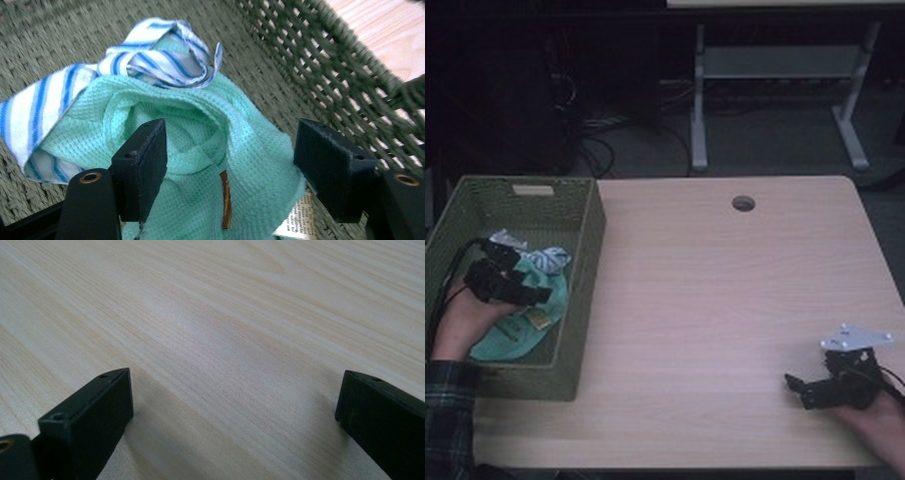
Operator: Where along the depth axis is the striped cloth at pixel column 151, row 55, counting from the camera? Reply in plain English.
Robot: I'd estimate 13.5 cm.
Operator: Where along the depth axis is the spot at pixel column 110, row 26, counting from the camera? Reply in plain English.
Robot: I'd estimate 18.8 cm.
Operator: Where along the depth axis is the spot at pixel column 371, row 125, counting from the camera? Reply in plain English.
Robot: I'd estimate 12.9 cm.
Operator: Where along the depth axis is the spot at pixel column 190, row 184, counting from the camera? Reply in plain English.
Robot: I'd estimate 14.3 cm.
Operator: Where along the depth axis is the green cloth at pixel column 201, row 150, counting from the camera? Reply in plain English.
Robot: I'd estimate 14.4 cm.
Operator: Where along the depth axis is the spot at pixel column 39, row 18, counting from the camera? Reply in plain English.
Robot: I'd estimate 18.9 cm.
